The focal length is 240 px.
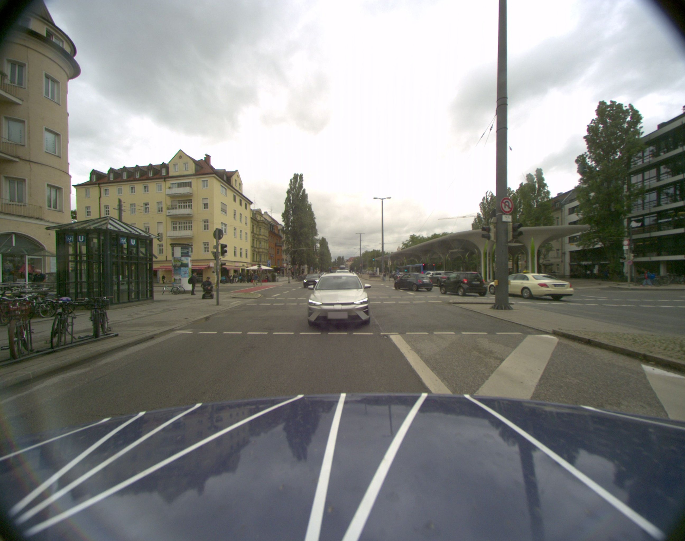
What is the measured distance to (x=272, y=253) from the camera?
2806 inches

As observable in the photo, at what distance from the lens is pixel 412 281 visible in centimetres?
1918

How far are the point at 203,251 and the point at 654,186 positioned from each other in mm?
68779

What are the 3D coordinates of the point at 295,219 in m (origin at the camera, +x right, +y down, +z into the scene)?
(-13.08, -14.67, 65.53)

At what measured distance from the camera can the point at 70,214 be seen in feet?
58.4

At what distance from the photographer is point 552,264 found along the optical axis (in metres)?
58.0

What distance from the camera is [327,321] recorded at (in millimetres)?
6048

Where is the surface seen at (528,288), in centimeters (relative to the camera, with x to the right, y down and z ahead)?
(1008, 85, 1316)

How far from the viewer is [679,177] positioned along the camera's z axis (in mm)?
31996

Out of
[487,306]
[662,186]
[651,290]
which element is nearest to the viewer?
[487,306]

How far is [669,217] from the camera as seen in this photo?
35.1 m

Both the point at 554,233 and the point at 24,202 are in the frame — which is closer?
the point at 24,202

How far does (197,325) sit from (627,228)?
62.2 m

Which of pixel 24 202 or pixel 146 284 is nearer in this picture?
pixel 146 284

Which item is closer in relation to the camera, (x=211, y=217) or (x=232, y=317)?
(x=232, y=317)

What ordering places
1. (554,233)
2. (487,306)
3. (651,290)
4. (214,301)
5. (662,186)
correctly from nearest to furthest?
(487,306) → (214,301) → (651,290) → (554,233) → (662,186)

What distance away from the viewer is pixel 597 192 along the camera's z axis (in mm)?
36584

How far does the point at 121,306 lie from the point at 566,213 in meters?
74.7

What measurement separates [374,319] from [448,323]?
7.81 ft

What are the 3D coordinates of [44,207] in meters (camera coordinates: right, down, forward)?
(-20.04, -4.40, 16.08)

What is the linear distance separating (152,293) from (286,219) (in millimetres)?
56809

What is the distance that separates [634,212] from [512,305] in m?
47.3

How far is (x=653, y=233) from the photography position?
35167 millimetres
